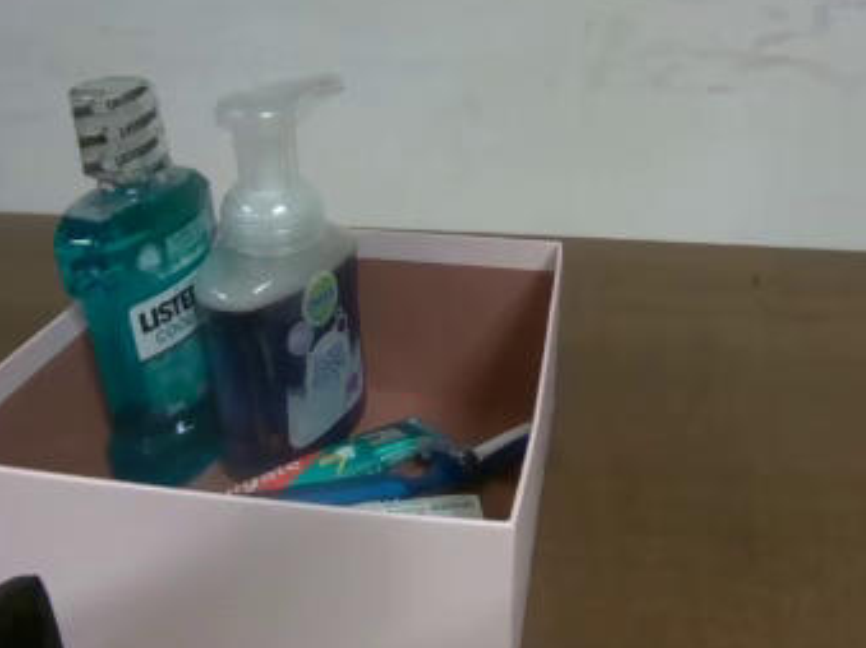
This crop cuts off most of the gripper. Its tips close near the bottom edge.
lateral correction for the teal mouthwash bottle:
left
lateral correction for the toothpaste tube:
left
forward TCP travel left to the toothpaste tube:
236 millimetres
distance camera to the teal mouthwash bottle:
328 millimetres
